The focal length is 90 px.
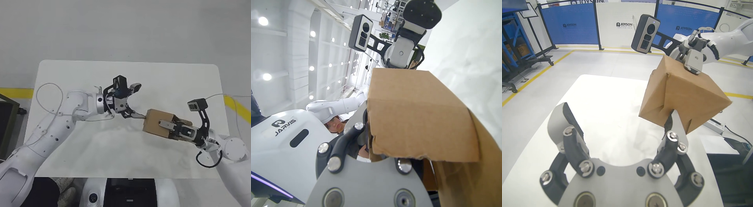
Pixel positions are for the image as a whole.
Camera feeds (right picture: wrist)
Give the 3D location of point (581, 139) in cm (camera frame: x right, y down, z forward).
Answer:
(-3.3, 2.8, 7.6)

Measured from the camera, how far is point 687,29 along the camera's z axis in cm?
217.6

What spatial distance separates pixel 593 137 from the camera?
1.053 ft

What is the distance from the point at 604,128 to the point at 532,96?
1.64m

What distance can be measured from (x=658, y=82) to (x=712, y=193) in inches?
14.09

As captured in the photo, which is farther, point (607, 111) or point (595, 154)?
point (607, 111)

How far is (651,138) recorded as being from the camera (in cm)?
33.0

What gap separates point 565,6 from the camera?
6.939 ft

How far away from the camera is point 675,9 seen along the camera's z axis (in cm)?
193.5

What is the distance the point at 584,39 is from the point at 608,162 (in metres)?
3.40

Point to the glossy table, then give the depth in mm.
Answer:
(596, 91), 488 mm

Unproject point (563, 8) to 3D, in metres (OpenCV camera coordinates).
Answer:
(-1.490, -2.472, 2.152)

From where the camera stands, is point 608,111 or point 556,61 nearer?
point 608,111

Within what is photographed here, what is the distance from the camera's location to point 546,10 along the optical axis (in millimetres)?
2183

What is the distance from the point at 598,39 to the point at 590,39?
0.848ft

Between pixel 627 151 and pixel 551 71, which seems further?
pixel 551 71

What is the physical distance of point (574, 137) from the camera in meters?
0.07

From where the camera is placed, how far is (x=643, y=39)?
19.0 cm
